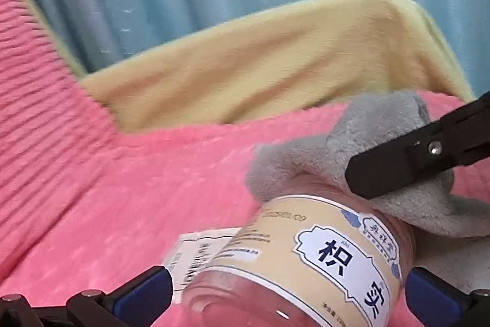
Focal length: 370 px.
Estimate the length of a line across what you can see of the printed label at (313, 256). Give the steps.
Real size ≈ 6.7 cm
Edge pixels: (252, 218), (392, 306)
Size in the image = sqrt((392 - 252)^2 + (306 - 218)^2) = 165 px
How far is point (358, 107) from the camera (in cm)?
16.1
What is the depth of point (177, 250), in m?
0.29
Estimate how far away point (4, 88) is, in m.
0.38
